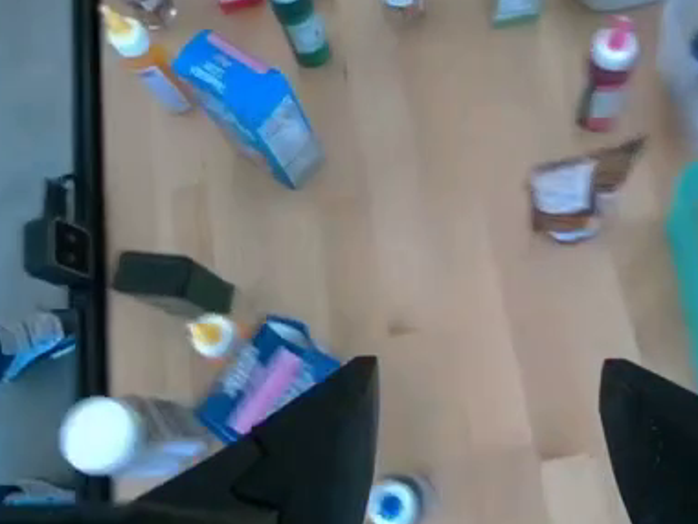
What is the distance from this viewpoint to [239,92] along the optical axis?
1.401 feet

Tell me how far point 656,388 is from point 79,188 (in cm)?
57.9

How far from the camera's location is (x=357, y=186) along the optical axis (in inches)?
20.69

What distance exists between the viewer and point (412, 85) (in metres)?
0.544

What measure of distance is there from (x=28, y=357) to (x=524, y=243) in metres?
1.264

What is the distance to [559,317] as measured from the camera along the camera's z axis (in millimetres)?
452

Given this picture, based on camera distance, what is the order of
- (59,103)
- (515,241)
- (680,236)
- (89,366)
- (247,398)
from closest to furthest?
(247,398)
(680,236)
(515,241)
(89,366)
(59,103)

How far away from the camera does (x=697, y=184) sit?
426 mm

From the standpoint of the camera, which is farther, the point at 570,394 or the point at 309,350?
the point at 570,394

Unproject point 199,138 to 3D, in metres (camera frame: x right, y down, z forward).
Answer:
(-0.134, -0.112, 0.576)

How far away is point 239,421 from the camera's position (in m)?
0.354

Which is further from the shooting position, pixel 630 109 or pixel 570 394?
pixel 630 109

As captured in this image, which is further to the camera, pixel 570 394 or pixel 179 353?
pixel 179 353

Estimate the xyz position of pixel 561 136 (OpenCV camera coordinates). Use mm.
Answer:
(183, -108, 497)

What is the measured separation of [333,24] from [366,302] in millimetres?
275

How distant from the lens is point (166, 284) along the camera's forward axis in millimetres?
443

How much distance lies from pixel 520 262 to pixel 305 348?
0.668 ft

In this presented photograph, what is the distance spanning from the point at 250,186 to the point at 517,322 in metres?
0.261

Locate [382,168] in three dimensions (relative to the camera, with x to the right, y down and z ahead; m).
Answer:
(0.031, -0.081, 0.526)

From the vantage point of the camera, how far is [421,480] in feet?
1.400

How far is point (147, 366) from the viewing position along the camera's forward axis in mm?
519

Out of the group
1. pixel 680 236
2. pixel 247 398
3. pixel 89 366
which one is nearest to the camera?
pixel 247 398

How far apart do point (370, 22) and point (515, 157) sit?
0.196m
